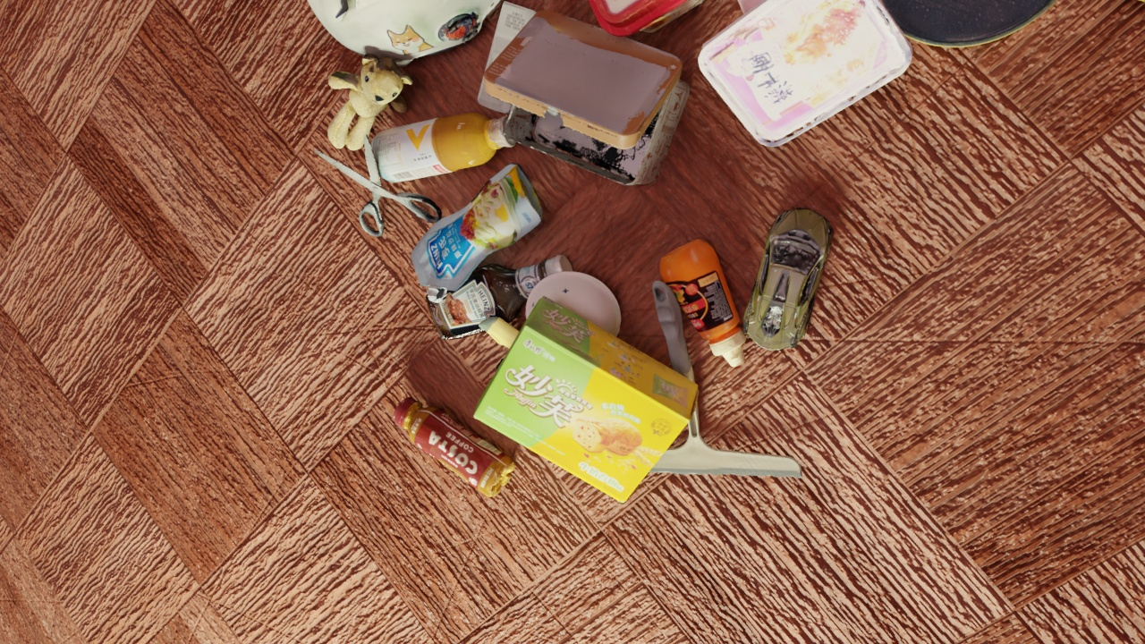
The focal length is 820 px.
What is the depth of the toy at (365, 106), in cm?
104.0
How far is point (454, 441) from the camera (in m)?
1.062
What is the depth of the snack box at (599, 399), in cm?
93.4
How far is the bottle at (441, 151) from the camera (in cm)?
102.0
